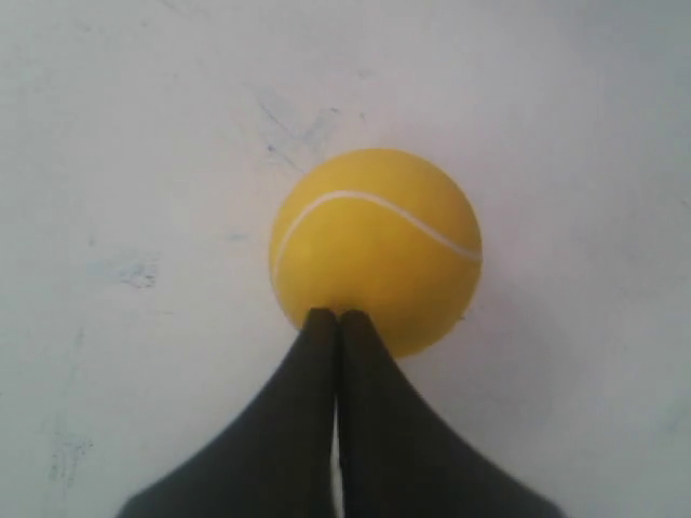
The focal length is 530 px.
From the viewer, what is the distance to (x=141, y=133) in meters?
0.178

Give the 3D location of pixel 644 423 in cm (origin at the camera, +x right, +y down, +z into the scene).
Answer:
(11.3, 6.9, 20.2)

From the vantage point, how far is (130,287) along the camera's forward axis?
17.9cm

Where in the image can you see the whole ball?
(376,250)

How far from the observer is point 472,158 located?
0.191 m

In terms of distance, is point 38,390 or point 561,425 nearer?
point 38,390

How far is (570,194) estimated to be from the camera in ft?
0.641

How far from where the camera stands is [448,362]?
193mm

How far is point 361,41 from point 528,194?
0.265 ft

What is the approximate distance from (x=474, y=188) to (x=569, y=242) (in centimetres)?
4.1

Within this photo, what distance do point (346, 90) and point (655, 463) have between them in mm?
181

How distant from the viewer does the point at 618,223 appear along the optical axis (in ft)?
0.648

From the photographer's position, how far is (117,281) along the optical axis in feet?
0.586

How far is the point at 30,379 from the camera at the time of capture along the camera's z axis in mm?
176

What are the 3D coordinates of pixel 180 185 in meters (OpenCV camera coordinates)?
(-0.055, -0.018, 0.180)

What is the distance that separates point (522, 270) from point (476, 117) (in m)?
0.058
